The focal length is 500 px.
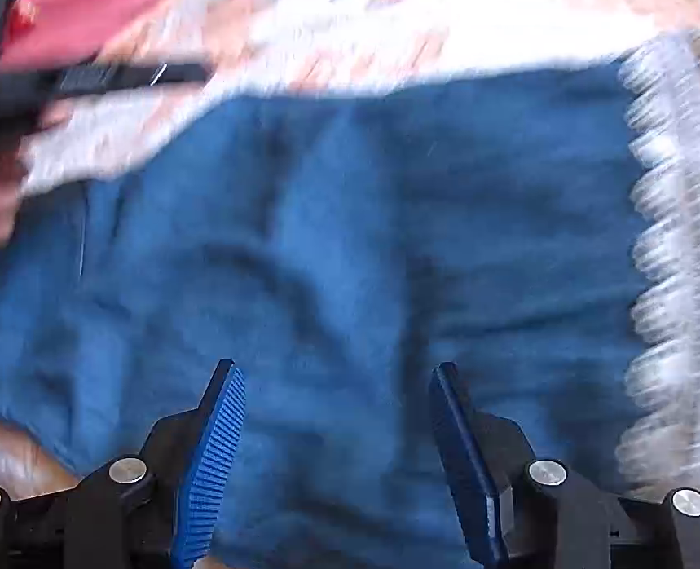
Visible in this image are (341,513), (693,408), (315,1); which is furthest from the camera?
(315,1)

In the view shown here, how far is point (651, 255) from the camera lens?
5.11 inches

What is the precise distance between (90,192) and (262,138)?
0.461ft

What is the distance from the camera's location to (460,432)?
91mm

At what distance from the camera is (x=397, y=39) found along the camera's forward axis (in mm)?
293

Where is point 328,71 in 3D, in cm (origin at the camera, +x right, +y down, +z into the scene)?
(-1.3, -13.7, 30.2)

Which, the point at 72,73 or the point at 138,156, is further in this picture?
the point at 138,156

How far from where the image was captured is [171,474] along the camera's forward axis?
8.0 cm

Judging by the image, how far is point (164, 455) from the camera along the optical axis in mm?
85

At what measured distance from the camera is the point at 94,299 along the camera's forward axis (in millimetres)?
240

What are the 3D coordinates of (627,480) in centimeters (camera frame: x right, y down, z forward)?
(7.0, 5.1, 10.6)

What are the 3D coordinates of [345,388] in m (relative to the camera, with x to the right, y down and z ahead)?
(-0.001, 0.033, 0.156)

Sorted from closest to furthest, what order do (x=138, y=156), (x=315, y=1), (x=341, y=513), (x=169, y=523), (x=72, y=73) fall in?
(x=169, y=523) → (x=341, y=513) → (x=72, y=73) → (x=138, y=156) → (x=315, y=1)

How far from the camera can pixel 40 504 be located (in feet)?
0.232

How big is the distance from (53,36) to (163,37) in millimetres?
211

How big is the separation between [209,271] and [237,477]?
8.7 centimetres

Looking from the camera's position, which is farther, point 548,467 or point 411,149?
point 411,149

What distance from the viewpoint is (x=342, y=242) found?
18.6cm

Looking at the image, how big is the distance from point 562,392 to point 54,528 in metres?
0.123

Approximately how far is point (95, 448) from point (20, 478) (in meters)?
0.121

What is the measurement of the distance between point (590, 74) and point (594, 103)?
0.012 metres

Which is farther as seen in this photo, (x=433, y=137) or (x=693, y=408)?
(x=433, y=137)

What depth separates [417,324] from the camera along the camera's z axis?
157 mm
